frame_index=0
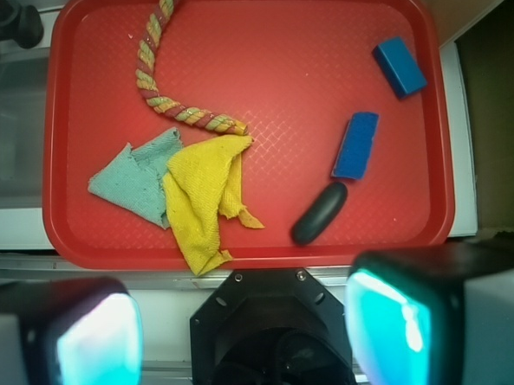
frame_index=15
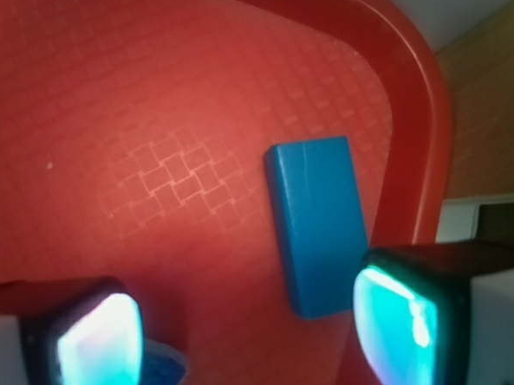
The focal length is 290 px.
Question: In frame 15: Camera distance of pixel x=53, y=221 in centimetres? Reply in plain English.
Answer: Estimated at 9.5 centimetres.

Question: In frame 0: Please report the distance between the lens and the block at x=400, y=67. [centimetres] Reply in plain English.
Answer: About 29.0 centimetres from the camera.

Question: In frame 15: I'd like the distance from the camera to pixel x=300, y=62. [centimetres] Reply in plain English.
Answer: Its depth is about 12.0 centimetres.

